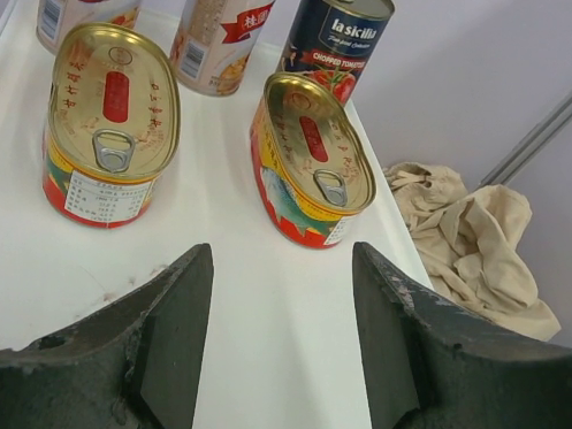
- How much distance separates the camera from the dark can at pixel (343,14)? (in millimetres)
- Depth: 338 millimetres.
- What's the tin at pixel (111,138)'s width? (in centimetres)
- About 6.7 centimetres.
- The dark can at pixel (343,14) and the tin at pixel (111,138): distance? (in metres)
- Best guess: 0.200 metres.
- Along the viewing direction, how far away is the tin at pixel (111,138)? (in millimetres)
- It's about 238 millimetres away.
